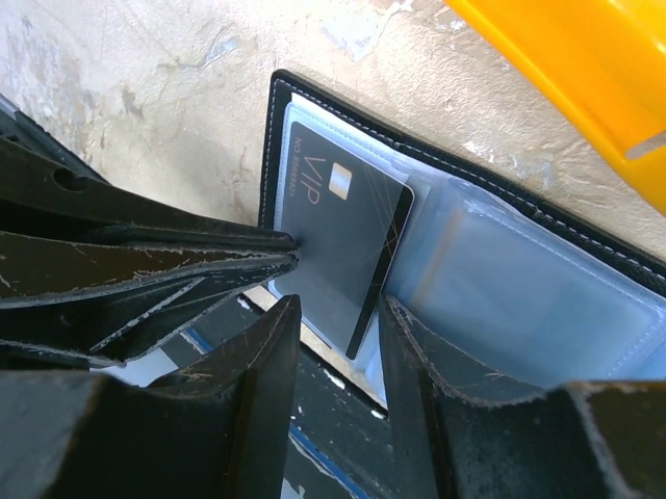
Is the spot at [515, 21] nearer to the camera than the spot at [380, 31], or the other way round?
Answer:
the spot at [515, 21]
Is the spot at [646, 124] nearer to the camera than the spot at [298, 146], or the other way round?
Answer:
the spot at [646, 124]
Is the spot at [292, 119] nearer to the camera than the spot at [567, 178], or the other way round?
Answer:
the spot at [567, 178]
How far is the spot at [515, 21] from the spot at [380, 31]? No need to be exact. Say it as you would aloud.
Answer:
sixty-three millimetres
Estimate the distance from the camera to the spot at [643, 259]. No need to be exact. Say it as you would aloud.
Answer:
ninety-seven millimetres
Roughly how far is the spot at [646, 124] from the spot at [298, 146] in the actual scene? No need to be exact. Say it as you would aloud.
Answer:
one hundred ten millimetres
